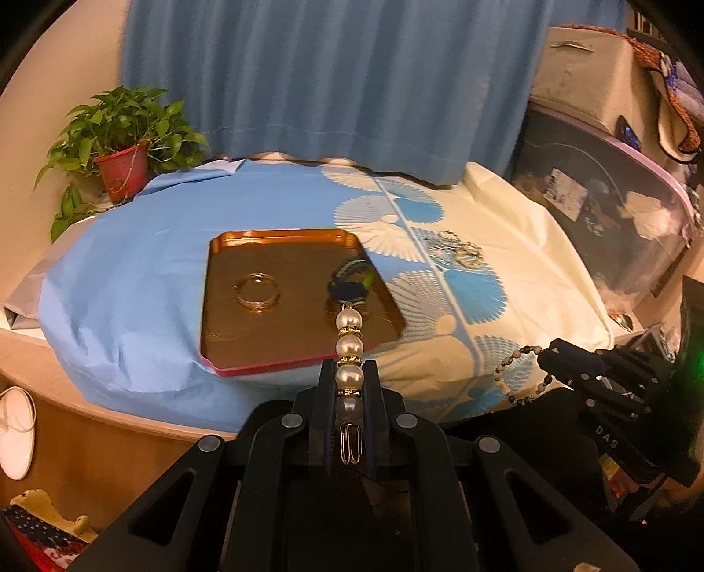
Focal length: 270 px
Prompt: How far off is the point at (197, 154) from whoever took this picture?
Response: 23.6 inches.

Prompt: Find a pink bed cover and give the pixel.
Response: I don't see any pink bed cover in this image.

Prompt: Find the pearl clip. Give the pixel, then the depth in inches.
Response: (349, 347), 4.7 inches

